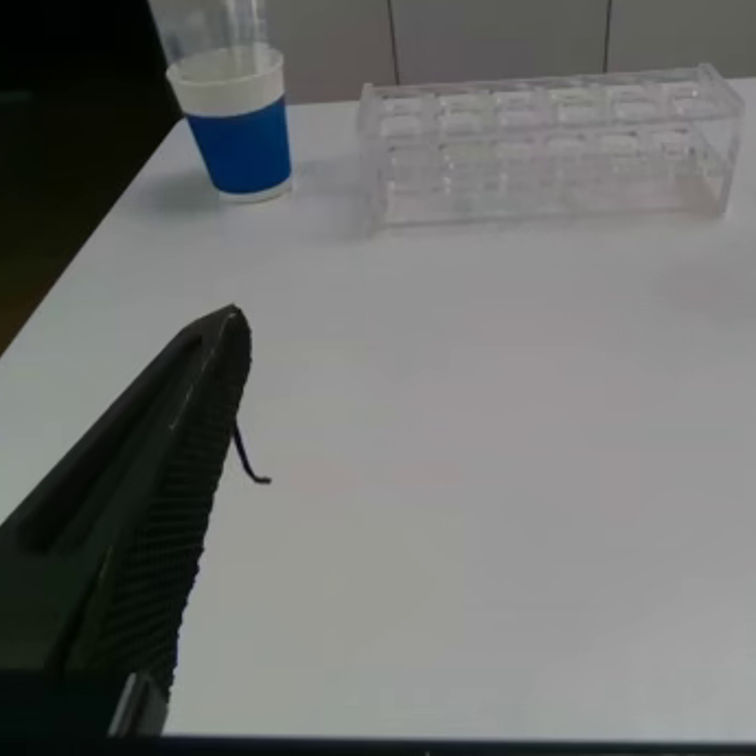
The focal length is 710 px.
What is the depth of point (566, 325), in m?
0.39
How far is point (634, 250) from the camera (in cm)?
44.2
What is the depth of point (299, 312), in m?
0.41
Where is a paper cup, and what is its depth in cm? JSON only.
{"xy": [228, 79], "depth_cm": 46.3}
